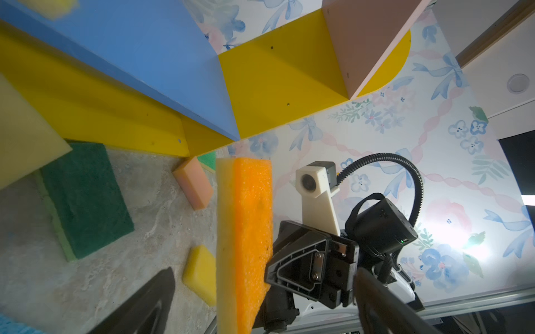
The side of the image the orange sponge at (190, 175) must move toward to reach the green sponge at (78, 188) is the left.
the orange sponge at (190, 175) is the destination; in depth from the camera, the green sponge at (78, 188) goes farther
